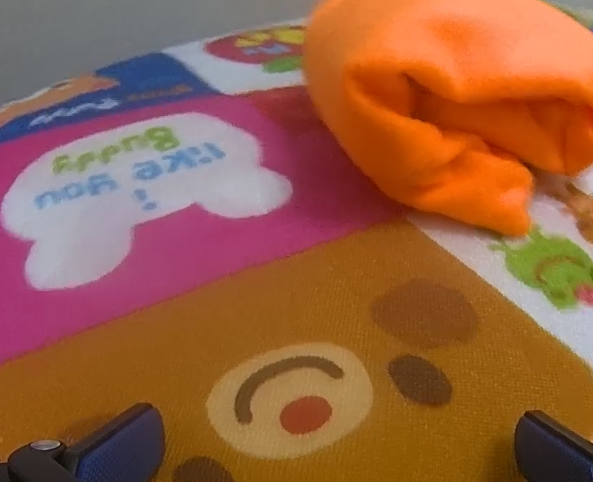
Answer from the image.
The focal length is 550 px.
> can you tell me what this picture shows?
a folded orange cloth sits on a colourful cartoon-print surface, with two dark gripper tips showing at the bottom.
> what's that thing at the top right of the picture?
a folded orange cloth
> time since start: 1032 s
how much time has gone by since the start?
it's been 1032 seconds since the start.
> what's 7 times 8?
56
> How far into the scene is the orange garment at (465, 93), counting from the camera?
20.2 cm or so.
